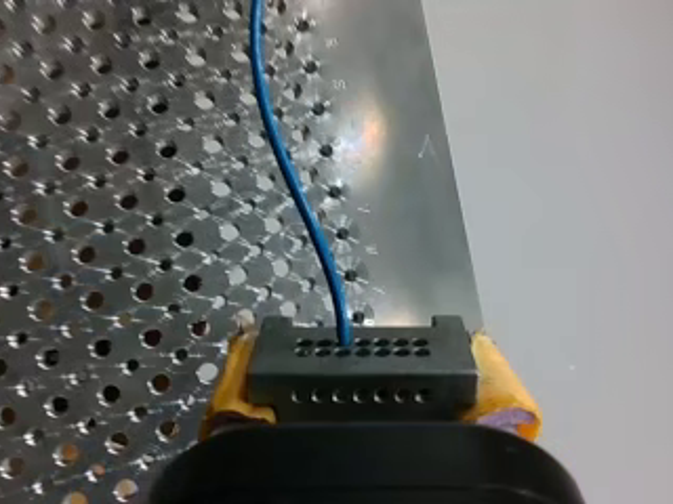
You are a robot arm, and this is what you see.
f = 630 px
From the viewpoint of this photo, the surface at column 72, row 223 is 26.8cm away.
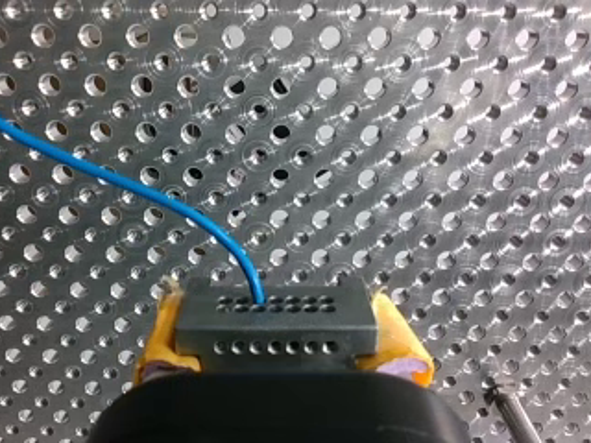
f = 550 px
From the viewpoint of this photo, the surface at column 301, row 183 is 25.6cm away.
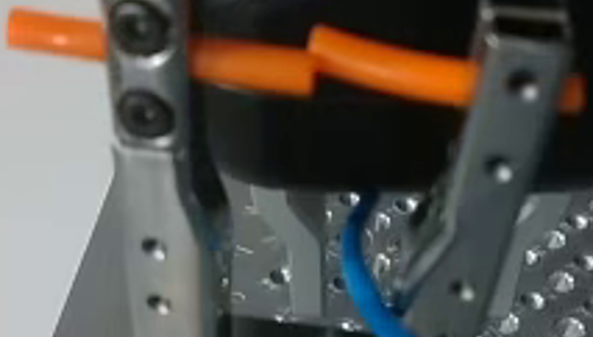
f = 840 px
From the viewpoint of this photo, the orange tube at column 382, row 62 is 6.4cm away.
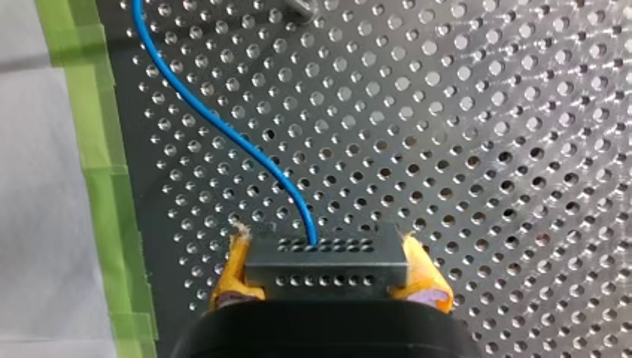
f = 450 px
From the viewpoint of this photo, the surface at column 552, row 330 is 32.3cm away.
